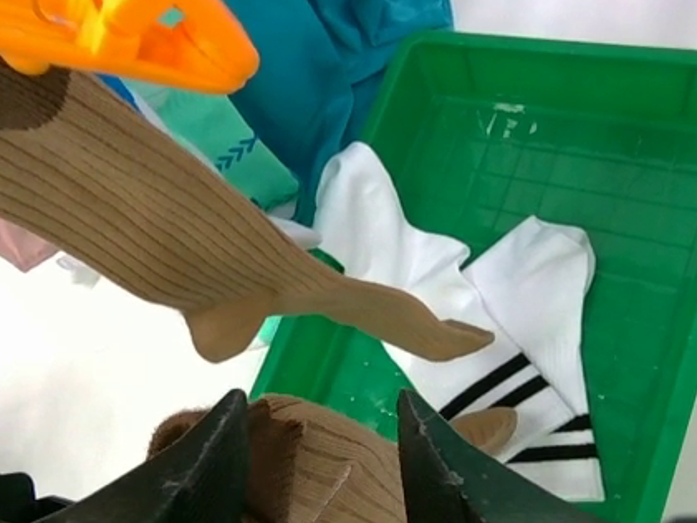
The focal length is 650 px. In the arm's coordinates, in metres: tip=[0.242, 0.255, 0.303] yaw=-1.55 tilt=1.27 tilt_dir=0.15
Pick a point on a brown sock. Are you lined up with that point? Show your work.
Brown sock: pixel (45, 151)
Where the gripper would land if lowered straight down: (370, 434)
Gap right in the picture ~ -0.074 m
Gap up in the picture ~ 0.075 m
Picture right, in the arm's axes = (cos(yaw), sin(yaw)) = (cos(-1.55), sin(-1.55)) = (0.021, -1.000)
Picture up, in the arm's axes = (-sin(yaw), cos(yaw)) = (1.000, 0.021)
Move = gap right * picture right + gap up * picture up = -0.074 * (0.021, -1.000) + 0.075 * (1.000, 0.021) = (0.073, 0.076) m
Goal = tip + move = (0.242, 0.255) + (0.073, 0.076) = (0.315, 0.331) m
Distance to move = sqrt(0.073**2 + 0.076**2) = 0.105 m
Lined up (within 0.02 m)? 0.105 >= 0.02, so no
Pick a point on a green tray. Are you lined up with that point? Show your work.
Green tray: pixel (634, 146)
Where the gripper would land if lowered straight down: (370, 434)
Gap right in the picture ~ 0.119 m
Gap up in the picture ~ 0.239 m
Picture right, in the arm's axes = (cos(yaw), sin(yaw)) = (cos(-1.55), sin(-1.55)) = (0.021, -1.000)
Picture up, in the arm's axes = (-sin(yaw), cos(yaw)) = (1.000, 0.021)
Move = gap right * picture right + gap up * picture up = 0.119 * (0.021, -1.000) + 0.239 * (1.000, 0.021) = (0.241, -0.114) m
Goal = tip + move = (0.242, 0.255) + (0.241, -0.114) = (0.483, 0.141) m
Distance to move = sqrt(0.241**2 + (-0.114)**2) = 0.267 m
Lined up (within 0.02 m)? 0.267 >= 0.02, so no
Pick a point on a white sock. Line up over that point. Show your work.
White sock: pixel (542, 263)
Where the gripper would land if lowered straight down: (370, 434)
Gap right in the picture ~ 0.047 m
Gap up in the picture ~ 0.150 m
Picture right, in the arm's axes = (cos(yaw), sin(yaw)) = (cos(-1.55), sin(-1.55)) = (0.021, -1.000)
Picture up, in the arm's axes = (-sin(yaw), cos(yaw)) = (1.000, 0.021)
Move = gap right * picture right + gap up * picture up = 0.047 * (0.021, -1.000) + 0.150 * (1.000, 0.021) = (0.151, -0.044) m
Goal = tip + move = (0.242, 0.255) + (0.151, -0.044) = (0.393, 0.211) m
Distance to move = sqrt(0.151**2 + (-0.044)**2) = 0.157 m
Lined up to begin with (within 0.02 m)? 0.157 >= 0.02, so no
